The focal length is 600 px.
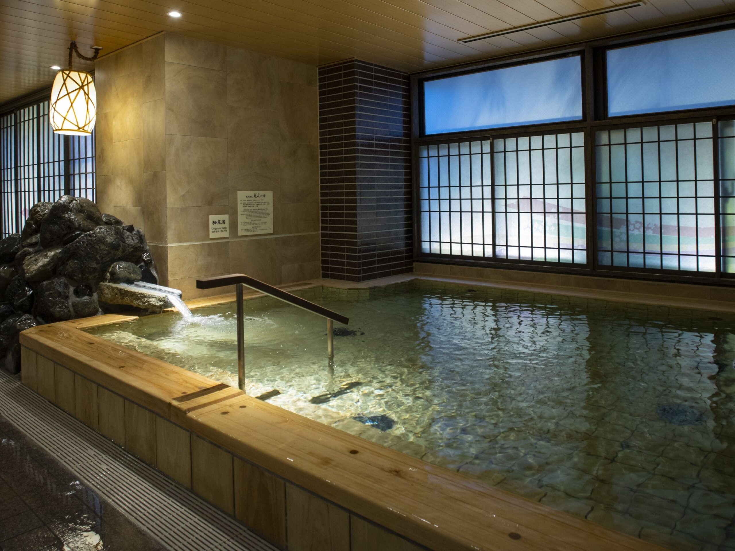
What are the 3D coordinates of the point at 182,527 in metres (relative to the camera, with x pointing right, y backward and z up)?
(-0.74, -2.41, -1.01)

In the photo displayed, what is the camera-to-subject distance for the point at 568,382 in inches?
150

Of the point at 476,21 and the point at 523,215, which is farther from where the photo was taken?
the point at 523,215

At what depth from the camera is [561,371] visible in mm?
4070

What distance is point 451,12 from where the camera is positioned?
6.07 m

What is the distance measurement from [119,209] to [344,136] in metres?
3.08

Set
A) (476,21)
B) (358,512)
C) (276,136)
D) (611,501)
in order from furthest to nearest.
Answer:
(276,136) → (476,21) → (611,501) → (358,512)

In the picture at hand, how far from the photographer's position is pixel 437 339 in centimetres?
507

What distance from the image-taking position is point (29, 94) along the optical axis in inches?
392

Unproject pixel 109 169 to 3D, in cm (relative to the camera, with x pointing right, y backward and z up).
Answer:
(-329, -768, 135)

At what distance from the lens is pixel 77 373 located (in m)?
3.69

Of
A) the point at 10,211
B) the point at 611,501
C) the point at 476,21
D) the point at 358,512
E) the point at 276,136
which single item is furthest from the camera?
the point at 10,211

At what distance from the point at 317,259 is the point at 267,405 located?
5834 mm

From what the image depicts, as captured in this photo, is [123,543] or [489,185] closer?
[123,543]

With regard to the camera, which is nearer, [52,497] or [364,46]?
[52,497]

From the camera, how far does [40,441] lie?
3.32m

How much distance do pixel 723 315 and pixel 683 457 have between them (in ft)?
12.0

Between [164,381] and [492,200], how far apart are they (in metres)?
6.16

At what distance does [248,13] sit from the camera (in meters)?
5.93

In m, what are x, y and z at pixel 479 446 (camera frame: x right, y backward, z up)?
(0.53, -2.85, -0.81)

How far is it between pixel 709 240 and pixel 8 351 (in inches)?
277

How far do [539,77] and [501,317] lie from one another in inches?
145

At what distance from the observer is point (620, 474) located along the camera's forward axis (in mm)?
2547
